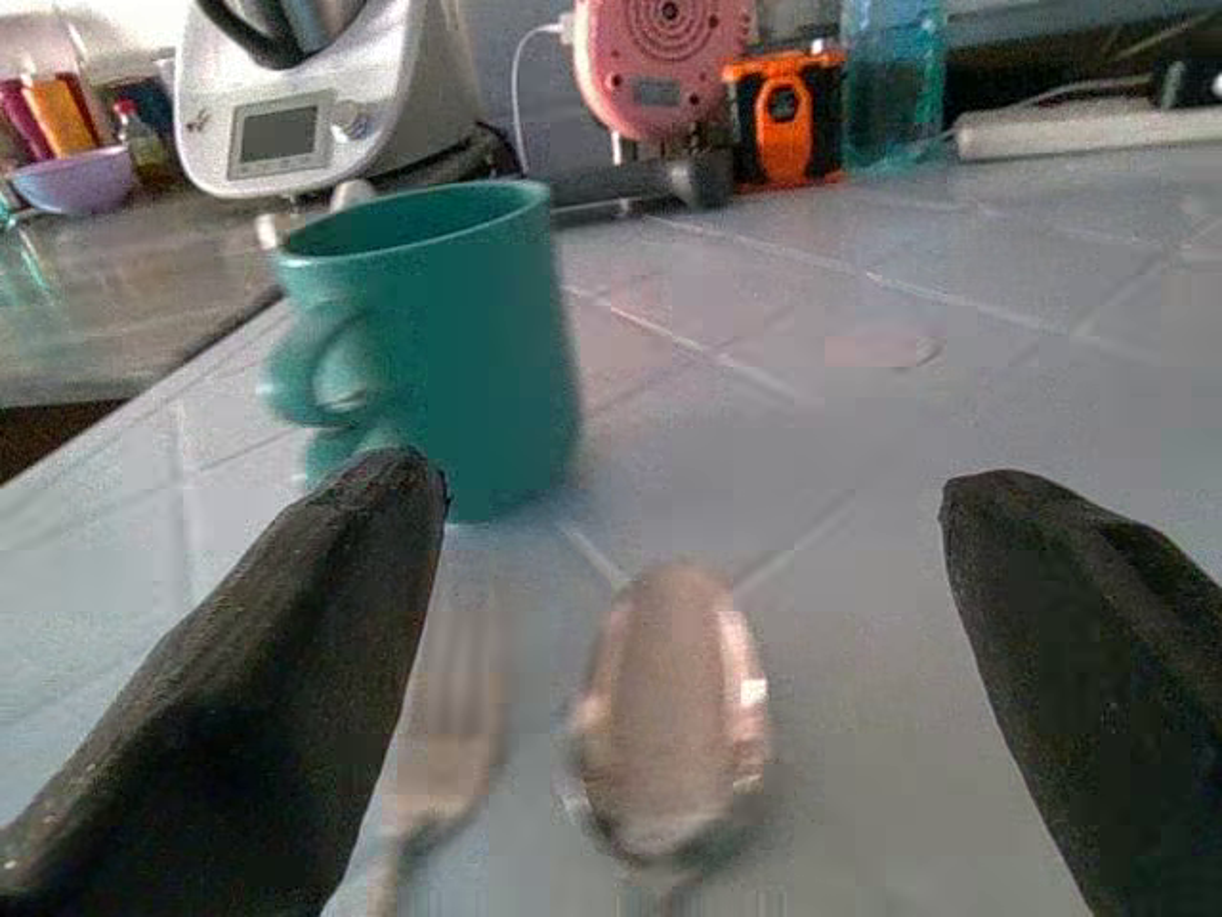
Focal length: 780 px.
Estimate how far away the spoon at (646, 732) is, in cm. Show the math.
Actual size ≈ 4.4 cm
Endpoints: (570, 715), (767, 761)
Size in pixels = √((767 - 570)² + (761 - 715)²) = 202 px
Distance = focal length × actual size / size in pixels = 780 × 4.4 / 202 = 17.0 cm
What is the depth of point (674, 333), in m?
0.360
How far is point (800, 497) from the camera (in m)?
0.237
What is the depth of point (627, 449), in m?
0.275
